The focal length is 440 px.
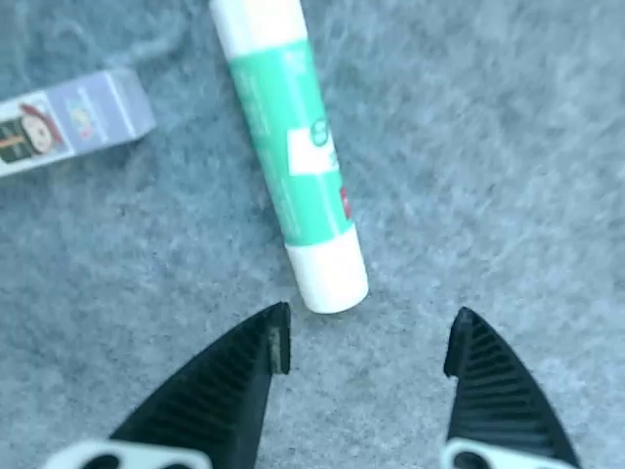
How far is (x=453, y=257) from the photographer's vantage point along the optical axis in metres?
0.135

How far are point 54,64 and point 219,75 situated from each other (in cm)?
4.3

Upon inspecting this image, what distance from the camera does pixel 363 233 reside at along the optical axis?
5.20 inches

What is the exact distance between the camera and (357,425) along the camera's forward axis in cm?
16.3

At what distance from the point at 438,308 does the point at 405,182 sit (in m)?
0.045

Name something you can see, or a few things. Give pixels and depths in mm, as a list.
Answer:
- glue stick [288, 147]: 107 mm

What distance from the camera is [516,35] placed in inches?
4.31

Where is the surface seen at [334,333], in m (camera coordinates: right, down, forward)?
(0.004, 0.033, 0.147)

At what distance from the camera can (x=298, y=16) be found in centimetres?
10.0

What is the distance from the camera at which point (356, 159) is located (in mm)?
123

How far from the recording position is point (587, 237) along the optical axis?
5.19 inches

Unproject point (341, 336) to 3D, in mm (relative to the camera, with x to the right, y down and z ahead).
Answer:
(6, 34, 147)

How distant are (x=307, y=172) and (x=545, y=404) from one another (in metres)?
0.073

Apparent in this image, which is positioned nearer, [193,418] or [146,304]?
[193,418]

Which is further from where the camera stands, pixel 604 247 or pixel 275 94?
pixel 604 247

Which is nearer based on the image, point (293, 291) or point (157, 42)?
point (157, 42)

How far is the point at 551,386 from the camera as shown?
155 millimetres
